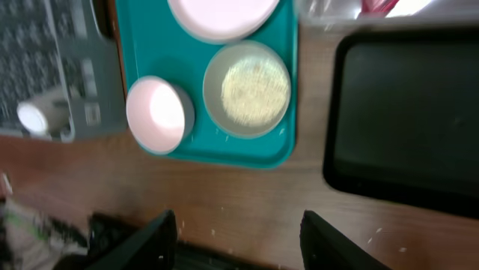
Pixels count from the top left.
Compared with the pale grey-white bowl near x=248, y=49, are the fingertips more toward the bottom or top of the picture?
bottom

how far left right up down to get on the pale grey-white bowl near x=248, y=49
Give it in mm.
right by 13 mm, up by 41 mm

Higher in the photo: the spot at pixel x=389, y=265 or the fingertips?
the fingertips

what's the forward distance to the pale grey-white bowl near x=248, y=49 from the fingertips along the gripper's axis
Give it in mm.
258 mm

